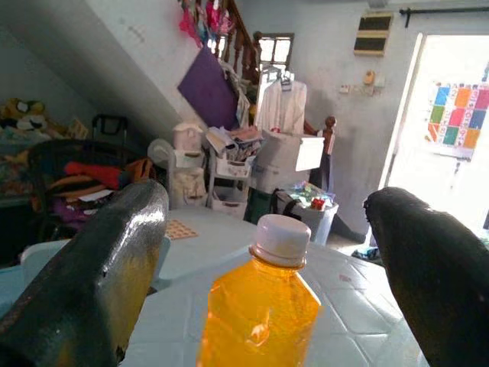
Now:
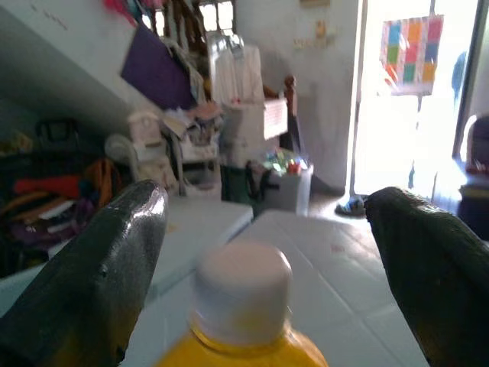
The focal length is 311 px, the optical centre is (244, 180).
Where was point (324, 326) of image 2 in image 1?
[319, 334]
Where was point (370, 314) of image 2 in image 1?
[362, 335]
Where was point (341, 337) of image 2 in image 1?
[332, 346]
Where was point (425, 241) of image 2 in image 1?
on the gripper
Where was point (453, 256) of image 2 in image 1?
on the gripper
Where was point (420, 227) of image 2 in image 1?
on the gripper
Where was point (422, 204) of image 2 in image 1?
on the gripper
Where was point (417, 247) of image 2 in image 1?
on the gripper
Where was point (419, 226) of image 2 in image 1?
on the gripper
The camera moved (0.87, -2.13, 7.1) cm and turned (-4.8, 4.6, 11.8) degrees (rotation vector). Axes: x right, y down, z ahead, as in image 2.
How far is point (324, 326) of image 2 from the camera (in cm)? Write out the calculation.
In image 1: (319, 334)
Lens distortion: small
With the camera's turn undone = (319, 334) rotated by (4.8, -4.6, -11.8) degrees = (317, 286)
Shift in y = 286 − 326 = -40 px
Pixels from centre = 286 − 180 = 106 px
Depth = (focal length × move down − pixels from centre × move ahead) ÷ shift = (311 × (-2.13) − 106 × 7.1) ÷ (-40) = (-662.43 − 752.6) ÷ (-40) = -1415.03 ÷ (-40) = 35.4 cm
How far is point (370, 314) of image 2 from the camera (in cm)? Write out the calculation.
In image 1: (362, 335)
Lens distortion: small
With the camera's turn undone = (362, 335) rotated by (4.8, -4.6, -11.8) degrees = (356, 277)
Shift in y = 277 − 314 = -37 px
Pixels from centre = 277 − 180 = 97 px
Depth = (focal length × move down − pixels from centre × move ahead) ÷ shift = (311 × (-2.13) − 97 × 7.1) ÷ (-37) = (-662.43 − 688.7) ÷ (-37) = -1351.13 ÷ (-37) = 36.5 cm
